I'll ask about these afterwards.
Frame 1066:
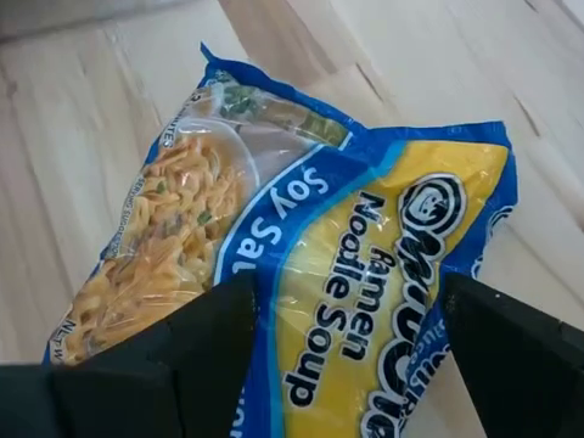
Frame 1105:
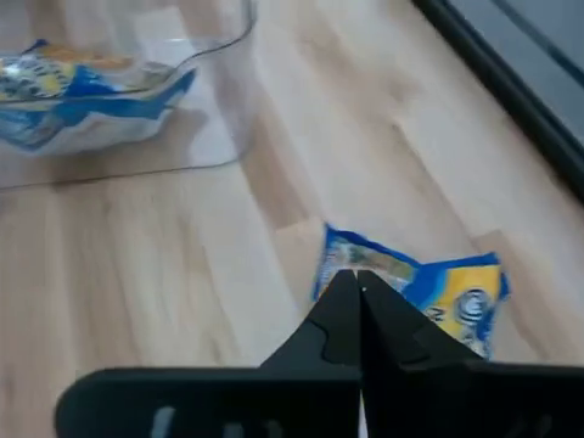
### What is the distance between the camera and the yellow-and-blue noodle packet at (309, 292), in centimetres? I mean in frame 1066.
10.2 centimeters.

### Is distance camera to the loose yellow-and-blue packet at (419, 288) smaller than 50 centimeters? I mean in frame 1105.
Yes.

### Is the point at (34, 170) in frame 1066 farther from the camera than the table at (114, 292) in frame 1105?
No.

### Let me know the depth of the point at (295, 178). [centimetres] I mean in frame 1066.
11.3 centimeters.

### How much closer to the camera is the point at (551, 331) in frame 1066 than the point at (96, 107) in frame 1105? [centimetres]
18.2 centimeters.

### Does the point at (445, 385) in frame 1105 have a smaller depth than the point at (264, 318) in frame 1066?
Yes.

